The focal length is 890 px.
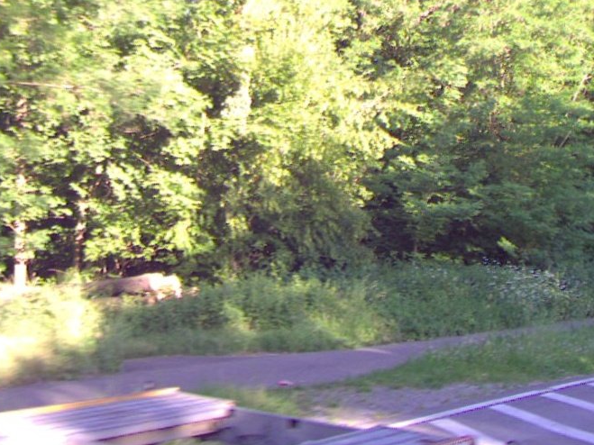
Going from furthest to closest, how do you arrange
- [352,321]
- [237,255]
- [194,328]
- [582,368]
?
[237,255] > [352,321] > [194,328] > [582,368]

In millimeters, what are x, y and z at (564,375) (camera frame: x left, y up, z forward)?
(-3156, -1806, 12026)

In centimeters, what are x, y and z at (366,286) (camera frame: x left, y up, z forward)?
(-122, -116, 1763)

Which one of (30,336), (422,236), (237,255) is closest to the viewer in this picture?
(30,336)

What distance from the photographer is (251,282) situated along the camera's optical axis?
18955 mm

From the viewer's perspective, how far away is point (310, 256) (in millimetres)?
20265

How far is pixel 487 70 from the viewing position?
28712 millimetres

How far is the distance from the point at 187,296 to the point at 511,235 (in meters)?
11.7

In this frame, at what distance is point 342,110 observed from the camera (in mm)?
23091

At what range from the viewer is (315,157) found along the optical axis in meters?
21.1

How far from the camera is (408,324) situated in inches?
657

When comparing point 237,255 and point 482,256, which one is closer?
point 237,255

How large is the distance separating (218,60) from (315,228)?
4231 mm

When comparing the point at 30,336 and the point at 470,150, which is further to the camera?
the point at 470,150

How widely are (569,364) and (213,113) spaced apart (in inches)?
488

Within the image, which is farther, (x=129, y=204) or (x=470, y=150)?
(x=470, y=150)

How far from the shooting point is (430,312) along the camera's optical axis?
17.7m

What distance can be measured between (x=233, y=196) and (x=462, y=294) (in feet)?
16.8

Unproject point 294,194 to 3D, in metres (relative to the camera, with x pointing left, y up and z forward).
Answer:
(0.12, 0.60, 20.16)

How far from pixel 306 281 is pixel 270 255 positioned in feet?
12.1

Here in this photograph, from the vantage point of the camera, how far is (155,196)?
2149cm

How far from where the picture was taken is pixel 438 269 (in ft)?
65.4

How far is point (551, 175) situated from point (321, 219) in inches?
220
